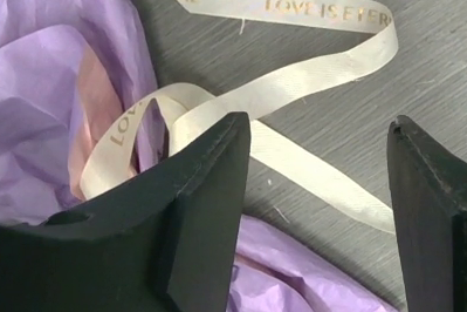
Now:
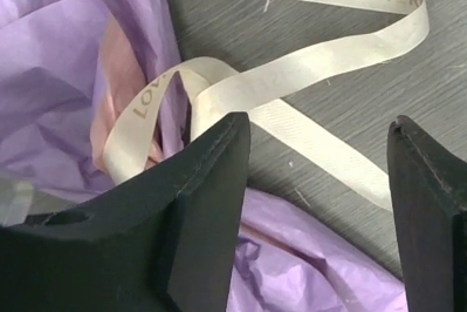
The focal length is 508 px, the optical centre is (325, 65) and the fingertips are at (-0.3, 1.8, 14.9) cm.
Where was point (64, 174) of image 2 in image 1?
[41, 202]
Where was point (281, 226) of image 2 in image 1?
[258, 247]
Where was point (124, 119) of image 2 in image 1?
[101, 146]
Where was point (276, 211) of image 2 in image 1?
[253, 232]
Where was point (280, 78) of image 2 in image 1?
[256, 99]
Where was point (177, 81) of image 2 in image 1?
[153, 107]
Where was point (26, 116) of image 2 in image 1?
[2, 146]
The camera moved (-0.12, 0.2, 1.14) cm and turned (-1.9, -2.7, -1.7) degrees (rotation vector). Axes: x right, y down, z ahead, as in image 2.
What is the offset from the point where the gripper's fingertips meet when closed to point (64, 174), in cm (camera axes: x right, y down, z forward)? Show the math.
Same point in image 1: (41, 202)
Lens distortion: small
Without the rotation = (41, 202) rotated by (1.9, 2.7, 1.7) degrees = (70, 173)
Shift in x = 70 - 64 = 6 px, too small to triangulate
Depth by eye: about 30.0 cm
Right of the camera = (x - centre x) * depth / focal length = (64 - 325) * 30.0 / 508 = -15.4 cm
Down from the camera = (y - centre y) * depth / focal length = (174 - 65) * 30.0 / 508 = 6.4 cm
Offset = (right, down, depth) - fingertips = (-15.4, 6.4, 30.0) - (-0.3, 1.8, 14.9) = (-15.1, 4.6, 15.1) cm
Between the fingers? no
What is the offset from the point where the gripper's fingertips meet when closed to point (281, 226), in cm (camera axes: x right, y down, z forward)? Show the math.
Same point in image 1: (258, 247)
Lens distortion: small
Without the rotation = (258, 247) rotated by (1.9, 2.7, 1.7) degrees = (278, 226)
Shift in x = 278 - 281 = -3 px, too small to triangulate
Depth by eye: about 32.1 cm
Right of the camera = (x - centre x) * depth / focal length = (281 - 325) * 32.1 / 508 = -2.8 cm
Down from the camera = (y - centre y) * depth / focal length = (226 - 65) * 32.1 / 508 = 10.2 cm
Offset = (right, down, depth) - fingertips = (-2.8, 10.2, 32.1) - (-0.3, 1.8, 14.9) = (-2.5, 8.4, 17.2) cm
Between the fingers? no
